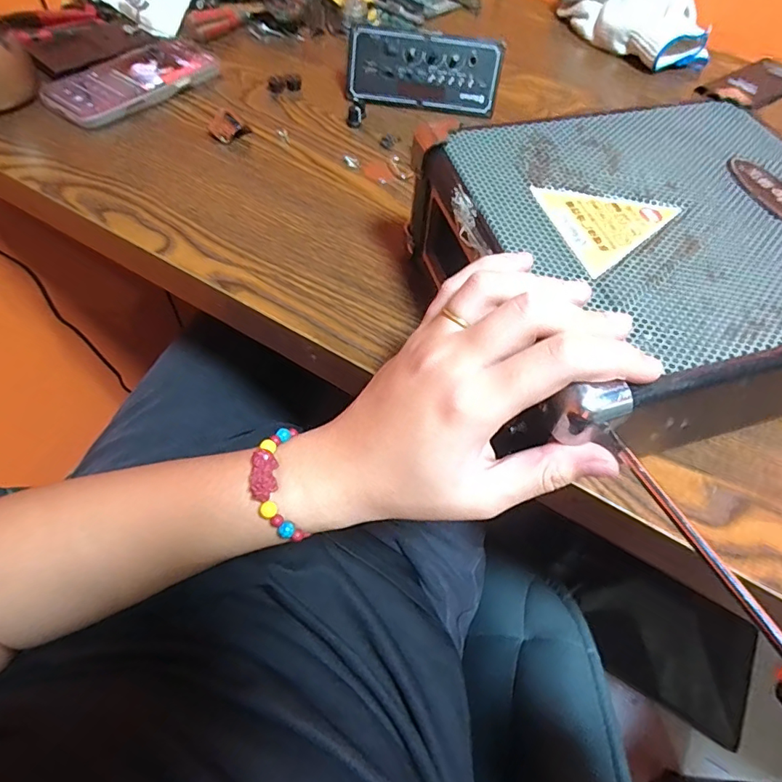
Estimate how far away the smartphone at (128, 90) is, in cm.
46.5
